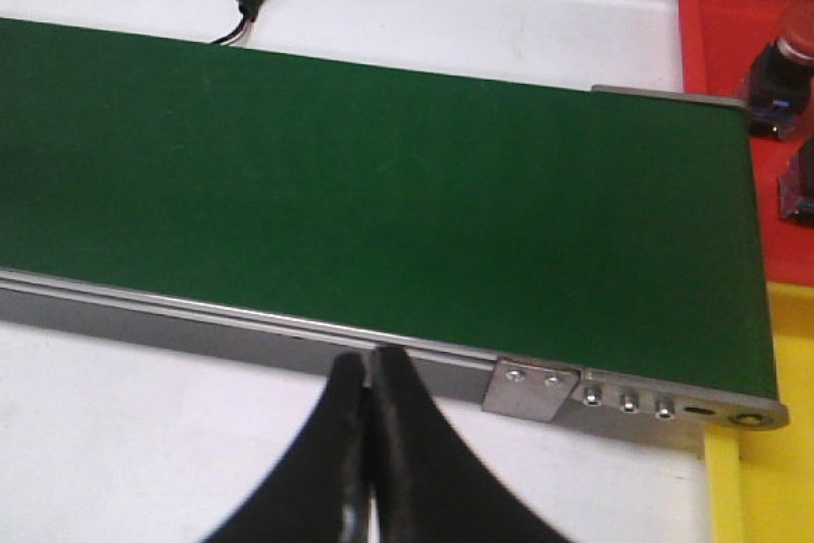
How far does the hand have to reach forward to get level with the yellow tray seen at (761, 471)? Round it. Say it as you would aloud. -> Six inches.
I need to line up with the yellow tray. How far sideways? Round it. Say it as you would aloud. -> Seven inches right.
